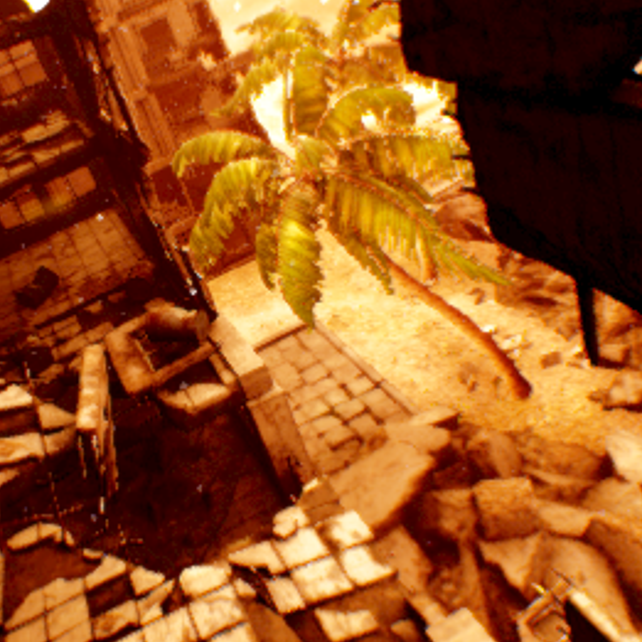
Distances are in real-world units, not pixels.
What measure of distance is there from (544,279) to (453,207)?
21.2 feet

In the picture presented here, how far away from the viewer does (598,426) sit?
887 inches

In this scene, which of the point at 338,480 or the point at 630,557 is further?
the point at 338,480

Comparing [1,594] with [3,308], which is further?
[3,308]

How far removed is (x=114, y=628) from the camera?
8741mm

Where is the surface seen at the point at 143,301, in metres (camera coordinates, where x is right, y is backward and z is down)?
(-3.50, -14.98, -0.40)

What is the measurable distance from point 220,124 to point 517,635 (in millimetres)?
24523

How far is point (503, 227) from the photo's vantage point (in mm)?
3097

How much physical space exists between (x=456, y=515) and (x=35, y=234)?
12067 millimetres

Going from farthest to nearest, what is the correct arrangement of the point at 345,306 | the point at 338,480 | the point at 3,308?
the point at 345,306 → the point at 338,480 → the point at 3,308

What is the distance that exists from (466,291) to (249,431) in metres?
15.9

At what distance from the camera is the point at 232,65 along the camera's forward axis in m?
33.2

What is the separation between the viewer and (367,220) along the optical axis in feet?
63.7

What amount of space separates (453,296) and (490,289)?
1282mm

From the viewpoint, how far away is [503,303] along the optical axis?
91.1ft

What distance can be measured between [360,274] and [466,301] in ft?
19.9

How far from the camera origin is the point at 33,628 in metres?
9.17

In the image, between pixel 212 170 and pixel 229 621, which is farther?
pixel 212 170

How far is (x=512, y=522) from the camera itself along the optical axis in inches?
693

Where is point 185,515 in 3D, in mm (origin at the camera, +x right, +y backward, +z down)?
(-2437, -13720, 3386)

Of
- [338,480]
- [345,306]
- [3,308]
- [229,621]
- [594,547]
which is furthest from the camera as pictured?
[345,306]

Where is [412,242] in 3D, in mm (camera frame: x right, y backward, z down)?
(1995, -19376, -1911)

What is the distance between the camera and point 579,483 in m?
20.6
